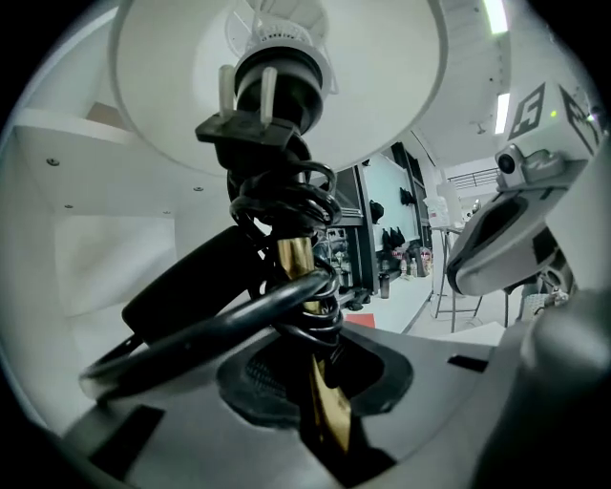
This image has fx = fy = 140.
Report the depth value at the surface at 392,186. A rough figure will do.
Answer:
69 in.
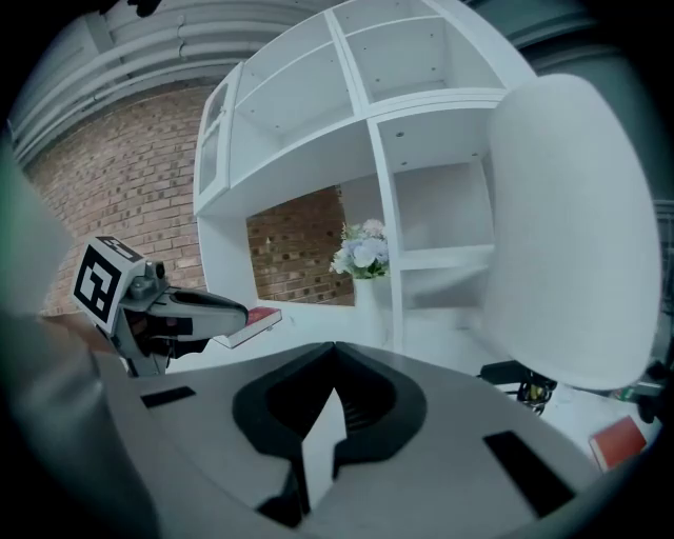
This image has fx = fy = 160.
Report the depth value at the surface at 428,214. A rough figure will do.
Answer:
19 in.
